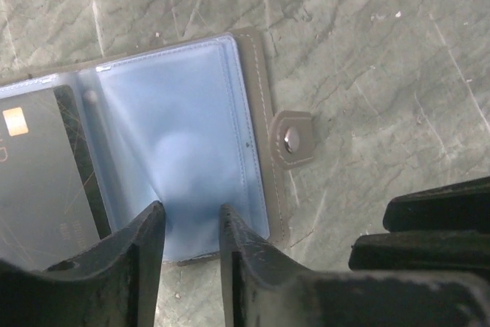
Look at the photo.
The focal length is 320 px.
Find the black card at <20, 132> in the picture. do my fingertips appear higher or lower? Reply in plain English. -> The fingertips are lower in the picture.
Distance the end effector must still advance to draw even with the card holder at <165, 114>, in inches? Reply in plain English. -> The remaining forward travel before the fingers are even with the card holder at <165, 114> is 1.1 inches.
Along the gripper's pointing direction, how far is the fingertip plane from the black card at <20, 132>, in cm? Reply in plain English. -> Projected onto the approach axis, the distance from the fingertips to the black card at <20, 132> comes to 1.8 centimeters.
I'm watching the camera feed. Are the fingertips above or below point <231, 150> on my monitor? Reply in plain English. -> The fingertips appear below point <231, 150> in the image.
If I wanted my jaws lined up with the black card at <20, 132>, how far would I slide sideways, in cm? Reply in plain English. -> Lining my fingers up with the black card at <20, 132> takes a sideways move of 7.5 centimeters left.
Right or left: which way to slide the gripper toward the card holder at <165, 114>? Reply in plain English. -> For alignment with the card holder at <165, 114>, the direction of travel is left.
